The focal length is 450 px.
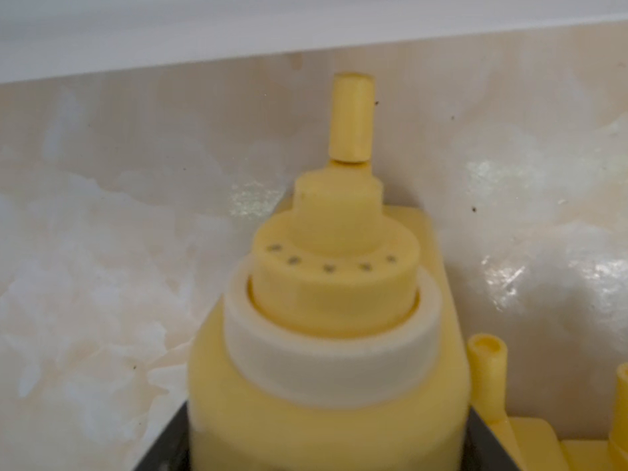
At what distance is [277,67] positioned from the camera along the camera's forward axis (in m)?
0.123

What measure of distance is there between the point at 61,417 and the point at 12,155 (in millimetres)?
97

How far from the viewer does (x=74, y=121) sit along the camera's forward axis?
13.9 centimetres

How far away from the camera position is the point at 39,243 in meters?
0.158

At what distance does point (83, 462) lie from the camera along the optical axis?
193 millimetres

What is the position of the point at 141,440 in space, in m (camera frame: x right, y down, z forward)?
(-0.065, 0.071, 0.184)

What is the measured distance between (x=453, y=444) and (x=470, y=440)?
1.2 centimetres

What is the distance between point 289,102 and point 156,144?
0.044 metres

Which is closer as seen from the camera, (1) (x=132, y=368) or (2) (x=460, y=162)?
(2) (x=460, y=162)

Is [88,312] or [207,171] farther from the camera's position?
[88,312]

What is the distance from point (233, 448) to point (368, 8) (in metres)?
0.099

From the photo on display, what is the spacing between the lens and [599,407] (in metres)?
0.149

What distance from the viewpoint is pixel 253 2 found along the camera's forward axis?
116 millimetres

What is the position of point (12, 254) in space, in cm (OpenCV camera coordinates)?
(-10.4, 0.5, 16.1)

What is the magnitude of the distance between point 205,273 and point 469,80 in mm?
100

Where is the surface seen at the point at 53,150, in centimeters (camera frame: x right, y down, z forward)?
(-8.3, -2.6, 14.3)

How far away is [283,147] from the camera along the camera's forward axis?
132mm

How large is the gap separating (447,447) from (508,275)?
77mm

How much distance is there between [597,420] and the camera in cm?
15.0

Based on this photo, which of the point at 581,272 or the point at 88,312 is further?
the point at 88,312

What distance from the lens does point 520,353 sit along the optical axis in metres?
0.145

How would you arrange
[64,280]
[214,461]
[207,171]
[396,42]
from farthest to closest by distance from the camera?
1. [64,280]
2. [207,171]
3. [396,42]
4. [214,461]

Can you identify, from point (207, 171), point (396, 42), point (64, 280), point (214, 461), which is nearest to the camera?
point (214, 461)
